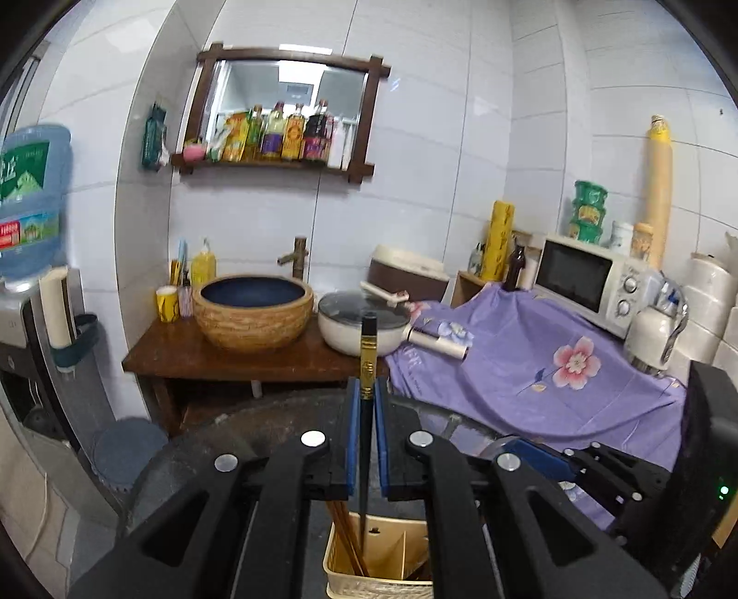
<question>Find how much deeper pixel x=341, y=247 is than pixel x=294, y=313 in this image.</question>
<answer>36.9 cm</answer>
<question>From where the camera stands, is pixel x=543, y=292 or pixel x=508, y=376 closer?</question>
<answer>pixel x=508, y=376</answer>
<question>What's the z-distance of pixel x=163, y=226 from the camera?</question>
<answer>82.1 cm</answer>
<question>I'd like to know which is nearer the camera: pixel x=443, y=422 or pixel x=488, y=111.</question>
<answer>pixel x=443, y=422</answer>
